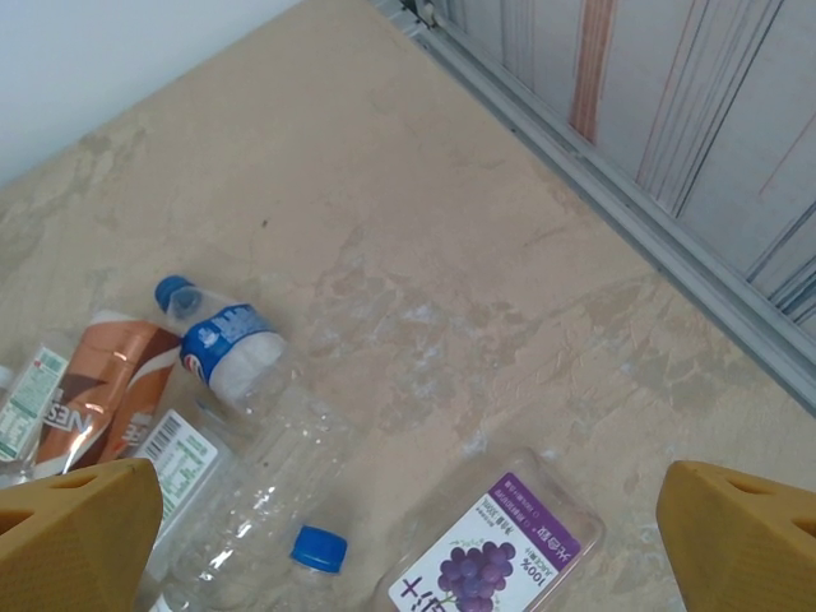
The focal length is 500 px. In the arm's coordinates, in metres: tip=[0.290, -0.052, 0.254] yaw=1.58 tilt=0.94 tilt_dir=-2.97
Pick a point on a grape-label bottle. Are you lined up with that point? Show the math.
Grape-label bottle: pixel (491, 555)
Spot straight below the gripper: (488, 528)
Gap right in the picture: about 0.000 m
Gap up in the picture: about -0.014 m
Picture right, in the arm's axes = (cos(yaw), sin(yaw)) = (cos(1.58), sin(1.58)) = (-0.009, 1.000)
Picture up, in the arm's axes = (-sin(yaw), cos(yaw)) = (-1.000, -0.009)
Move = gap right * picture right + gap up * picture up = 0.000 * (-0.009, 1.000) + (-0.014) * (-1.000, -0.009) = (0.014, 0.000) m
Target = tip + move = (0.290, -0.052) + (0.014, 0.000) = (0.304, -0.052) m
Distance to move = sqrt(0.014^2 + 0.000^2) = 0.014 m
Lined up (within 0.02 m)? 0.014 < 0.02, so yes
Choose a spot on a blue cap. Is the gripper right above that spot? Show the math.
Blue cap: pixel (316, 548)
Spot straight below the gripper: (488, 528)
Gap right in the picture: about -0.098 m
Gap up in the picture: about -0.011 m
Picture right, in the arm's axes = (cos(yaw), sin(yaw)) = (cos(1.58), sin(1.58)) = (-0.009, 1.000)
Picture up, in the arm's axes = (-sin(yaw), cos(yaw)) = (-1.000, -0.009)
Move = gap right * picture right + gap up * picture up = -0.098 * (-0.009, 1.000) + (-0.011) * (-1.000, -0.009) = (0.012, -0.098) m
Target = tip + move = (0.290, -0.052) + (0.012, -0.098) = (0.302, -0.150) m
Distance to move = sqrt(0.012^2 + (-0.098)^2) = 0.099 m
Lined up (within 0.02 m)? 0.099 >= 0.02, so no
